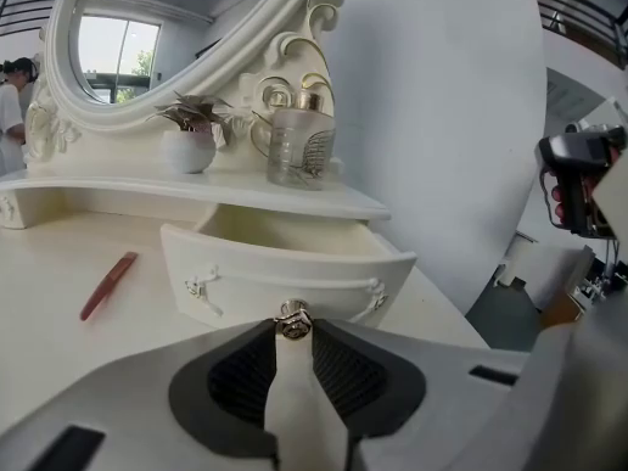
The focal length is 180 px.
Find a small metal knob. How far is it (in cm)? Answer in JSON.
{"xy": [291, 319], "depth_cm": 9.7}
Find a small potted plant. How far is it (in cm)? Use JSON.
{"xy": [186, 143], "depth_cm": 15.7}
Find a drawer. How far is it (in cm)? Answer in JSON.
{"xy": [262, 269], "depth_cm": 10.1}
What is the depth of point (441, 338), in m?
0.132
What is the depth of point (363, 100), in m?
0.426
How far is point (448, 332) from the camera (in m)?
0.138
